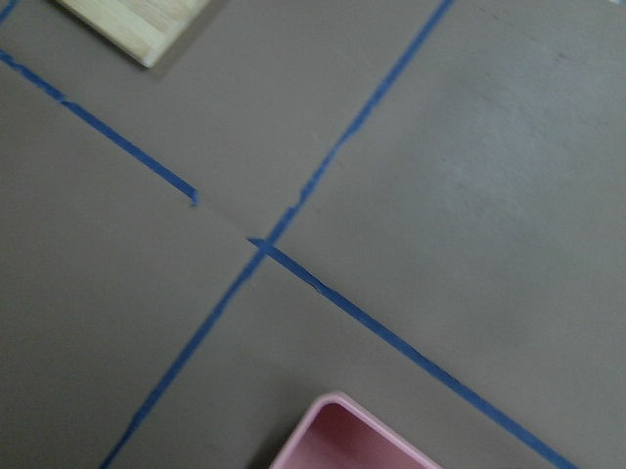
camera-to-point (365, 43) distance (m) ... 0.467
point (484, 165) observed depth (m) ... 0.435
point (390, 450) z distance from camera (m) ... 0.392
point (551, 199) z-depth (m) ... 0.424
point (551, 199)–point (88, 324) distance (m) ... 0.456
